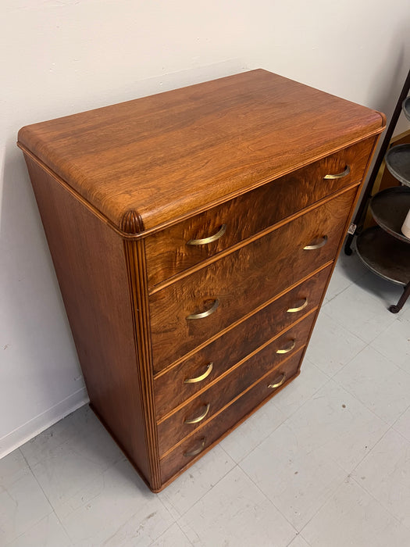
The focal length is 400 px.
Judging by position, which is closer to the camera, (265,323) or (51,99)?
(51,99)

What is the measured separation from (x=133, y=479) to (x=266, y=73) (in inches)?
50.6

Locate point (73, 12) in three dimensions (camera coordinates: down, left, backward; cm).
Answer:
(-50, 25, -75)

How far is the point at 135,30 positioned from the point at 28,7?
23cm

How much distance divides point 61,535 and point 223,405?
600mm

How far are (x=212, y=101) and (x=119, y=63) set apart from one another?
22 centimetres

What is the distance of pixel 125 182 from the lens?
625mm

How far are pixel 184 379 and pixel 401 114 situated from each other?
177 cm

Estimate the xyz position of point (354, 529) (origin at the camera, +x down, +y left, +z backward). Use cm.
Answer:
(79, -46, -121)

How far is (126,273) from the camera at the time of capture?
65 centimetres

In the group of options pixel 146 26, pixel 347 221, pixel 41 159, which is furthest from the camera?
pixel 347 221

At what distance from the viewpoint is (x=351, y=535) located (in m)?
1.20

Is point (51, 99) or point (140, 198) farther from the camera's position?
point (51, 99)

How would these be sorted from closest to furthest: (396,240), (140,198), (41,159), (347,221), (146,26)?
(140,198) < (41,159) < (146,26) < (347,221) < (396,240)

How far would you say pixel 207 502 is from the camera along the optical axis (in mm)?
1234

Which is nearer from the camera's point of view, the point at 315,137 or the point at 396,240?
the point at 315,137

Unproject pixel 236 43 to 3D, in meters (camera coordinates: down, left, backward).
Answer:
(-0.62, -0.08, -1.06)

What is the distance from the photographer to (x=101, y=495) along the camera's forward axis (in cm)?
123

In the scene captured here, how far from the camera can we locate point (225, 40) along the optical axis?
1.03 meters

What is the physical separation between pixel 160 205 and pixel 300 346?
986 millimetres

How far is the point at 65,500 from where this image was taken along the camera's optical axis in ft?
3.99

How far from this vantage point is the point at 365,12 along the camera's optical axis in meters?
1.36

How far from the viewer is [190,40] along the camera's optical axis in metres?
0.96
